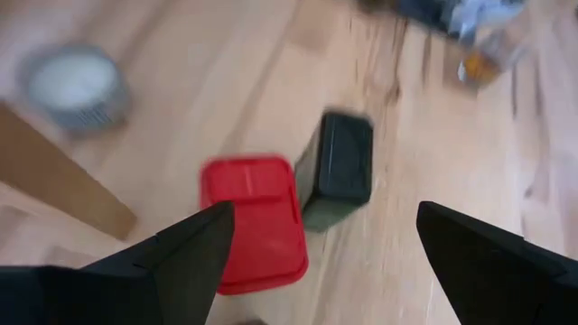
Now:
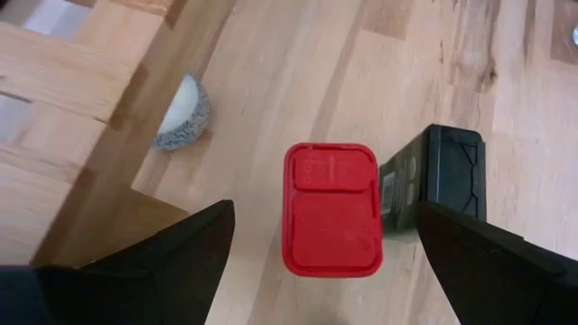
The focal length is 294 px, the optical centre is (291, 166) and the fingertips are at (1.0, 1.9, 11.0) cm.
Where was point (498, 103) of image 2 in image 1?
[401, 116]
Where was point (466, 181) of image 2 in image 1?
[356, 158]
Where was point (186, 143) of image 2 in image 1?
[99, 128]
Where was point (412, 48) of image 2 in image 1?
[331, 65]
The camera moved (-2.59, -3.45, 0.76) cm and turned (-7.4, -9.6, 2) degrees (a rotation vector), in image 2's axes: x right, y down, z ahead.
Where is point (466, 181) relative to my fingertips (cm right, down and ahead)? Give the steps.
Same point in image 1: (356, 158)
Lens distortion: small
Corrected for the turn = (356, 158) rotated by (7.4, 9.6, -2) degrees = (410, 115)
Parallax in y = 115 − 181 = -66 px
Pixels from centre = 115 − 166 = -51 px
Depth = (focal length × move down − pixels from centre × move ahead) / parallax = (294 × (-3.45) − (-51) × 0.76) / (-66) = (-1014.3 − (-38.76)) / (-66) = -975.54 / (-66) = 14.8 cm
Right of the camera ≈ 9.0 cm
Down from the camera ≈ 0.8 cm
From the fingertips = (right, down, depth) − fingertips = (9.0, 0.8, 14.8) − (1.0, 1.9, 11.0) = (8.0, -1.1, 3.8) cm
Would the fingertips close on that exact spot? no
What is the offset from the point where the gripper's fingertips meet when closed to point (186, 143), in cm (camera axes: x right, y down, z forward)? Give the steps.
Same point in image 1: (99, 128)
Lens distortion: small
Corrected for the turn = (99, 128) rotated by (7.4, 9.6, -2) degrees = (158, 99)
Parallax in y = 99 − 143 = -44 px
Pixels from centre = 99 − 166 = -67 px
Depth = (focal length × move down − pixels from centre × move ahead) / parallax = (294 × (-3.45) − (-67) × 0.76) / (-44) = (-1014.3 − (-50.92)) / (-44) = -963.38 / (-44) = 21.9 cm
Right of the camera = (x − centre x) × depth / focal length = (186 − 291) × 21.9 / 294 = -7.8 cm
Down from the camera = (y − centre y) × depth / focal length = (143 − 166) × 21.9 / 294 = -1.7 cm
From the fingertips = (right, down, depth) − fingertips = (-7.8, -1.7, 21.9) − (1.0, 1.9, 11.0) = (-8.8, -3.6, 10.9) cm
Would the fingertips close on that exact spot? no
